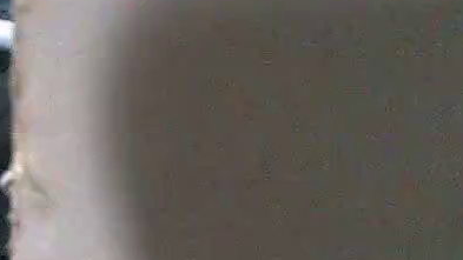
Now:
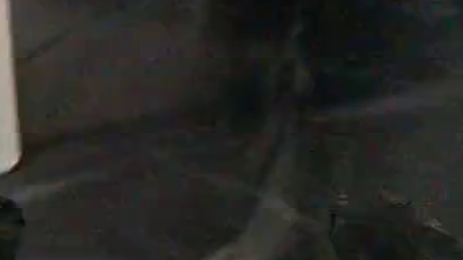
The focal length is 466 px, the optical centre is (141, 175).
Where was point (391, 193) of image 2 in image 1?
out of view
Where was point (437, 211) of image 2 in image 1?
out of view
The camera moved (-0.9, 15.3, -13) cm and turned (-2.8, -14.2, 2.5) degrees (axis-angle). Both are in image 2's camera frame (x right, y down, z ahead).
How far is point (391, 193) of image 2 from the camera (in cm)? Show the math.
Same point in image 1: out of view, so can't triangulate
Estimated depth ≈ 24.9 cm
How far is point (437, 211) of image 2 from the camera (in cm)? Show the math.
Same point in image 1: out of view, so can't triangulate
Estimated depth ≈ 23.9 cm
